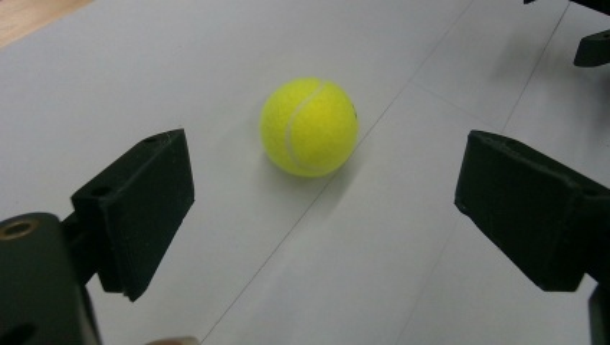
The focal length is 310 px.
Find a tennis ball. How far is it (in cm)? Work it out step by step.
Position in the image: (308, 114)
Opposite edges: (259, 127), (357, 127)
Size in pixels = 357 − 259 = 98 px
Actual size ≈ 6.3 cm
Distance from the camera = focal length × actual size ÷ size in pixels = 310 × 6.3 ÷ 98 = 19.9 cm
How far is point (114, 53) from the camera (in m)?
0.28
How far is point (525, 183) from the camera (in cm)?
7.2
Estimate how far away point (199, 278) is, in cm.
19.2
